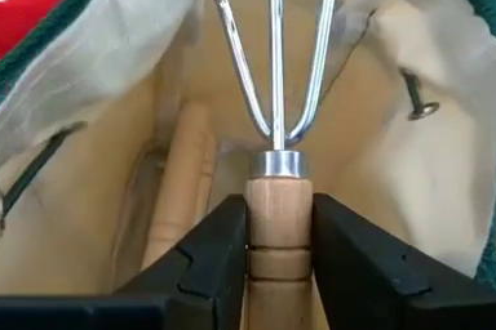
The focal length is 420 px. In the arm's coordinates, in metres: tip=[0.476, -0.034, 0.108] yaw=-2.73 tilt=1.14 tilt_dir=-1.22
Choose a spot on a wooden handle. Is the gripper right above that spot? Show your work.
Wooden handle: at (279, 196)
Where the gripper would land: (273, 209)
Gap right in the picture ~ -0.002 m
Gap up in the picture ~ -0.005 m (measured parallel to the ground, though from here the point appears above the landing spot)
Picture right, in the arm's axes = (cos(yaw), sin(yaw)) = (cos(-2.73), sin(-2.73)) = (-0.916, -0.400)
Picture up, in the arm's axes = (-sin(yaw), cos(yaw)) = (0.400, -0.916)
Move = gap right * picture right + gap up * picture up = -0.002 * (-0.916, -0.400) + (-0.005) * (0.400, -0.916) = (0.000, 0.005) m
New position = tip + move = (0.476, -0.034) + (0.000, 0.005) = (0.476, -0.029) m
Length of the move = sqrt(0.000**2 + 0.005**2) = 0.005 m
Lined up (within 0.02 m)? 0.005 < 0.02, so yes
